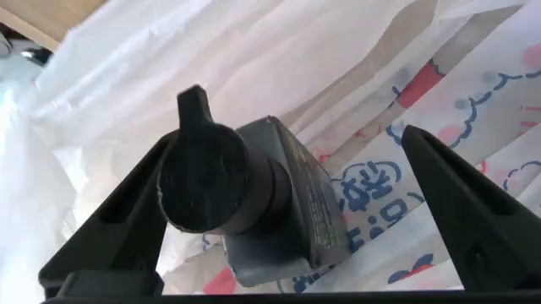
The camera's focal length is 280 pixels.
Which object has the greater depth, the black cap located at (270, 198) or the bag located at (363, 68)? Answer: The bag
